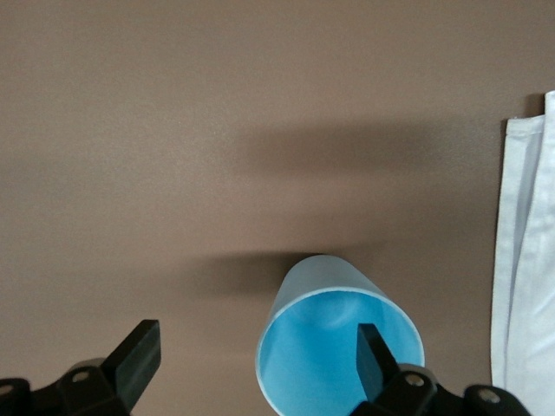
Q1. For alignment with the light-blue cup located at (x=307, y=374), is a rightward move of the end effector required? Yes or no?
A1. Yes.

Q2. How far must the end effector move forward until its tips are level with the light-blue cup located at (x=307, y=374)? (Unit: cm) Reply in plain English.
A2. In the gripper's forward direction, the gap from the tips to the light-blue cup located at (x=307, y=374) measures 2.8 cm.

